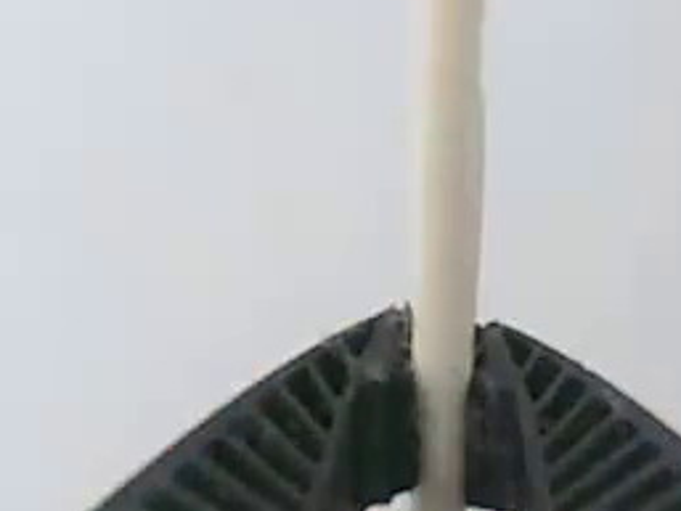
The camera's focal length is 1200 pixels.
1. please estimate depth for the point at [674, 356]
517 mm
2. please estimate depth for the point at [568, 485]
102 mm
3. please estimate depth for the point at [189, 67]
514 mm
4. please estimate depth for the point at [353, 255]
537 mm
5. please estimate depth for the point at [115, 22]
513 mm
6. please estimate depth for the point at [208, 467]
102 mm
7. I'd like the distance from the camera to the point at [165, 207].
550 mm
